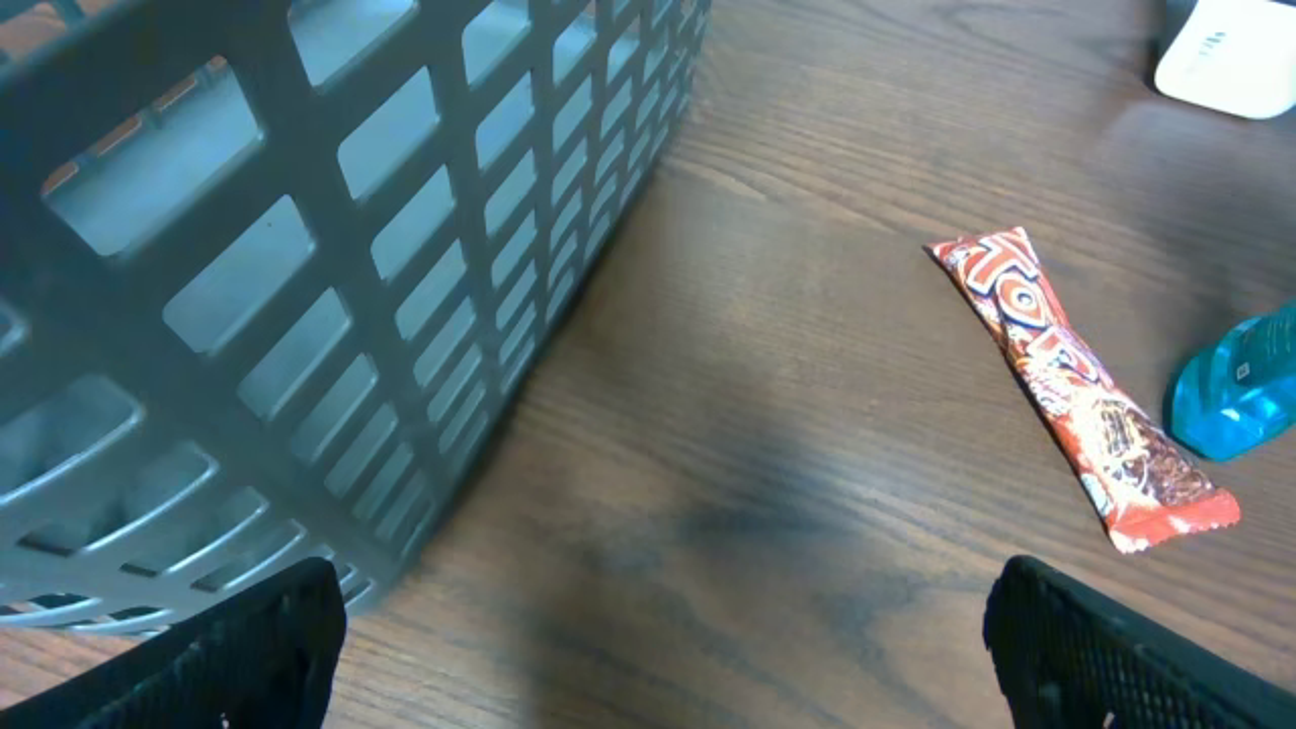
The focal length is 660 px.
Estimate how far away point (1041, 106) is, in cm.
43.9
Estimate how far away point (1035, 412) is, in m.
0.310
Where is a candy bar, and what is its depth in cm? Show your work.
Pixel: (1072, 395)
Edge pixels: (953, 241), (1184, 534)
Size in the image = √((1184 − 953)² + (534 − 241)²) = 373 px
Physical size ≈ 16.7 cm
Distance from the camera = focal length × physical size / size in the image = 660 × 16.7 / 373 = 29.5 cm
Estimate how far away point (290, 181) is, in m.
0.108
